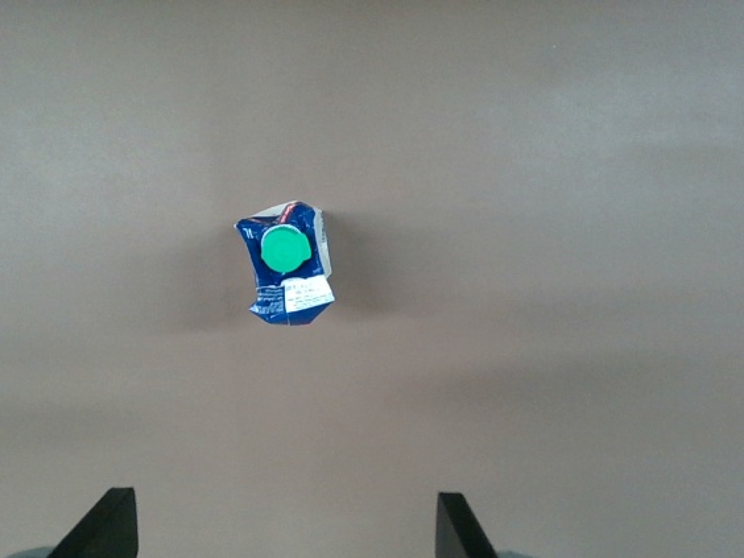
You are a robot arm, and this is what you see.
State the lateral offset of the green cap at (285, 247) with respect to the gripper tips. 15 mm to the left.
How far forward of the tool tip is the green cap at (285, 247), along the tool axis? About 207 mm.
